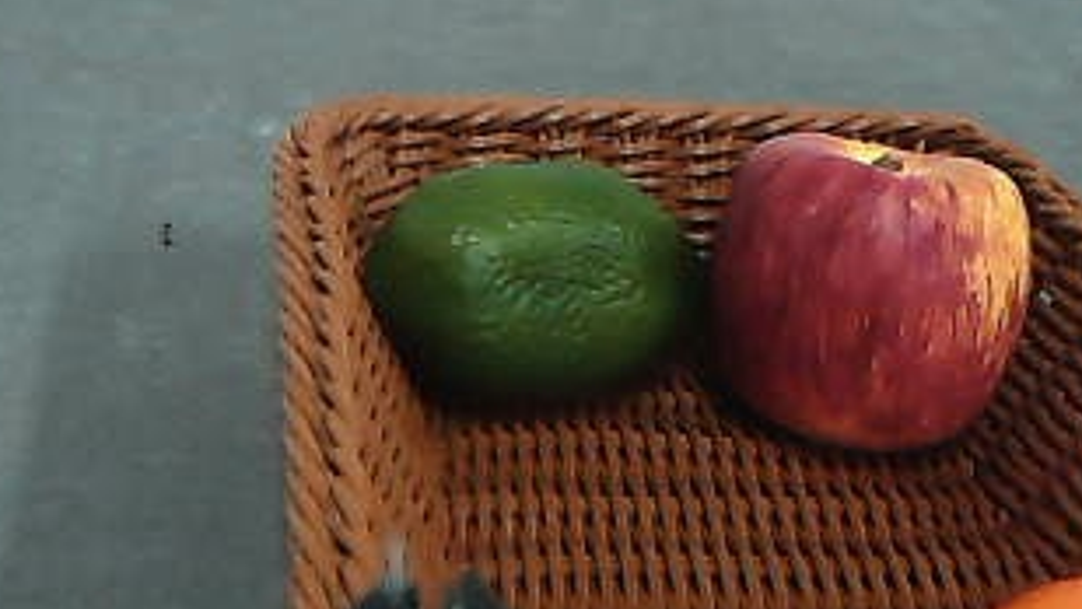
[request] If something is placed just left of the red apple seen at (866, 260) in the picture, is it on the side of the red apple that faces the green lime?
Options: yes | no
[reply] yes
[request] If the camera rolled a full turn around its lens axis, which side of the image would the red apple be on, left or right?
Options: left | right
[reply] right
